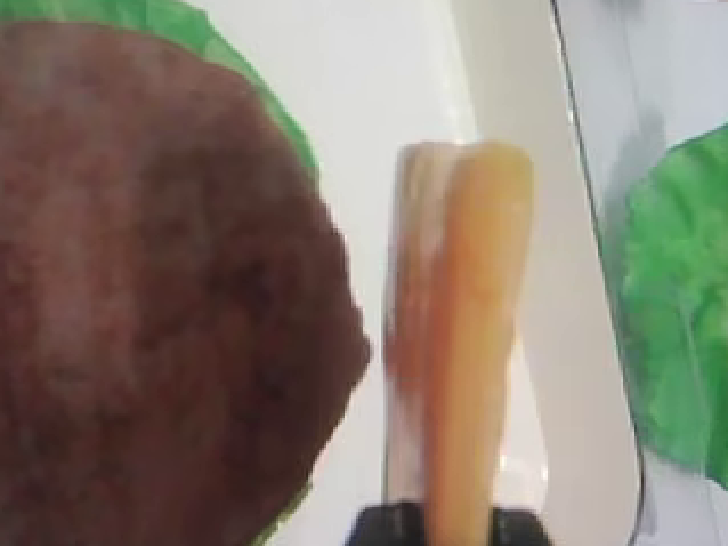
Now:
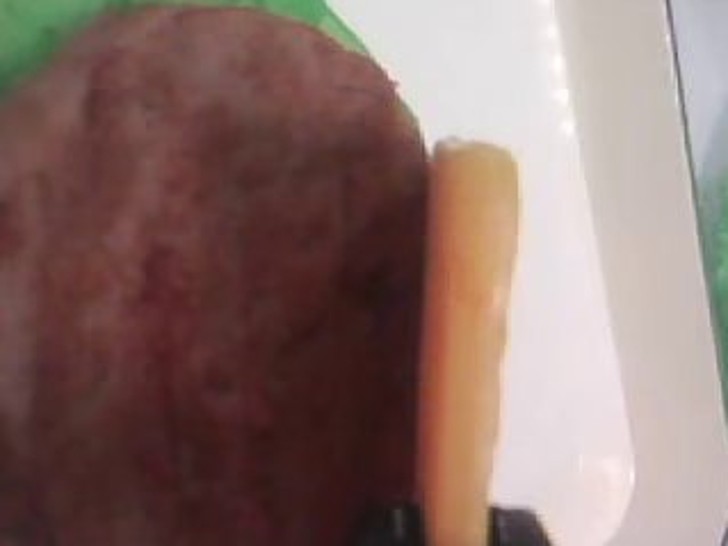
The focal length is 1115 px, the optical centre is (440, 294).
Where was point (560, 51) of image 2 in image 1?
[460, 70]
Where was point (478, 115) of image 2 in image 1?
[378, 131]
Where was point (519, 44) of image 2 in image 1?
[419, 64]
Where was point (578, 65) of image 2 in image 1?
[478, 83]
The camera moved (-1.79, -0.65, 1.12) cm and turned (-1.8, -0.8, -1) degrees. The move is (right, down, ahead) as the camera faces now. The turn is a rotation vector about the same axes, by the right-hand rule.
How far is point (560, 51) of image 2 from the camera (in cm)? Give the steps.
Same point in image 1: (460, 70)
Lens distortion: small
Without the rotation = (460, 70) rotated by (1.8, 0.8, 1) degrees = (480, 34)
Disparity in x = 480 - 560 = -80 px
Pixels from centre = 480 - 440 = 40 px
Depth = (focal length * move right - pixels from centre * move ahead) / disparity = (1115 * (-1.79) - 40 * 1.12) / (-80) = (-1995.85 - 44.8) / (-80) = -2040.65 / (-80) = 25.5 cm
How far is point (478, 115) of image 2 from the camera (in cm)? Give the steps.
Same point in image 1: (378, 131)
Lens distortion: small
Without the rotation = (378, 131) rotated by (1.8, 0.8, 1) degrees = (397, 94)
Disparity in x = 397 - 478 = -81 px
Pixels from centre = 397 - 440 = -43 px
Depth = (focal length * move right - pixels from centre * move ahead) / disparity = (1115 * (-1.79) - (-43) * 1.12) / (-81) = (-1995.85 - (-48.16)) / (-81) = -1947.69 / (-81) = 24.0 cm
